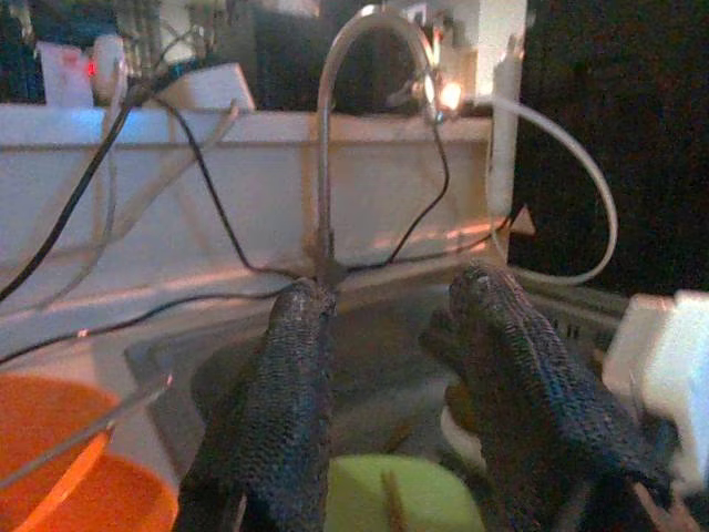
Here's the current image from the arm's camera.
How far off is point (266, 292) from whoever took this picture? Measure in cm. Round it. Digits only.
59

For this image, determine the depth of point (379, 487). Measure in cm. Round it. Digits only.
50

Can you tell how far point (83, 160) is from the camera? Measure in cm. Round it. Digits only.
43

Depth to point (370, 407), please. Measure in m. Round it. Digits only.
0.63

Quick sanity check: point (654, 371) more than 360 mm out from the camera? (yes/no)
No

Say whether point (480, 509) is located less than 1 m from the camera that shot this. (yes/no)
Yes

